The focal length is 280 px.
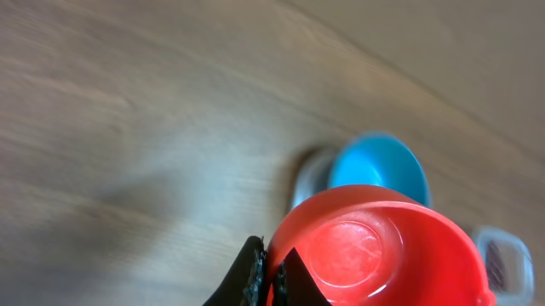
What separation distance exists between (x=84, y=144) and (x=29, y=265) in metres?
0.131

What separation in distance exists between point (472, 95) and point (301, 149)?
19.72 inches

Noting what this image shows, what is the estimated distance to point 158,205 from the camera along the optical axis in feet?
1.085

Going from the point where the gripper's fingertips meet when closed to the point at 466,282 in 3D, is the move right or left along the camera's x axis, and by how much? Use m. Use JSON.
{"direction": "right", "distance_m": 0.070}

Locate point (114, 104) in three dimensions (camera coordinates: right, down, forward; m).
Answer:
(-0.187, -0.057, 0.324)

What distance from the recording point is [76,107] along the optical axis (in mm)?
307

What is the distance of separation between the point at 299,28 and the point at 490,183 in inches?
22.48

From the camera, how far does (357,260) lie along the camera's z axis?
10.6 centimetres

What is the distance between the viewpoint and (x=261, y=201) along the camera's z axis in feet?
1.272

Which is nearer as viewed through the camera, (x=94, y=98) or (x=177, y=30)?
(x=94, y=98)

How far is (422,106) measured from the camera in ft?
1.862

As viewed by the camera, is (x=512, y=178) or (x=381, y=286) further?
(x=512, y=178)

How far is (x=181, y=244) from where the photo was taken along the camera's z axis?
1.102ft

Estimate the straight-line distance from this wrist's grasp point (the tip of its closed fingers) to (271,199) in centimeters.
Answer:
30.1

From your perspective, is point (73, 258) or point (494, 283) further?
point (494, 283)

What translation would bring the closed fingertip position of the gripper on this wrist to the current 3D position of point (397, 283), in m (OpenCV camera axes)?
(0.051, 0.019, 0.016)

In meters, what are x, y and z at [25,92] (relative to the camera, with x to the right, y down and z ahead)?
(-0.262, -0.065, 0.289)

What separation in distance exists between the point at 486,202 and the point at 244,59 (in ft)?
2.041

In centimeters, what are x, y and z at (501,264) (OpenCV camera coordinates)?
(45.8, 22.3, 54.8)

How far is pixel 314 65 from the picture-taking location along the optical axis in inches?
18.10

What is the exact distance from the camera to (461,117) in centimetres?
62.0

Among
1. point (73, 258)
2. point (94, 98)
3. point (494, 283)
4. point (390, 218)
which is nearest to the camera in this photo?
point (390, 218)

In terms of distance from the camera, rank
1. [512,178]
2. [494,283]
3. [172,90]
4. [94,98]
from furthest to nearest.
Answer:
[512,178] → [494,283] → [172,90] → [94,98]

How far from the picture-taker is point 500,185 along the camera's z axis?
2.151ft

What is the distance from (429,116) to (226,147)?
44.2cm

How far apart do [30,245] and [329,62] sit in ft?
1.529

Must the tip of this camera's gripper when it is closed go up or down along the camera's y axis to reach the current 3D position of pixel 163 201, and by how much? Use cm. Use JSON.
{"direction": "down", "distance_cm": 2.5}
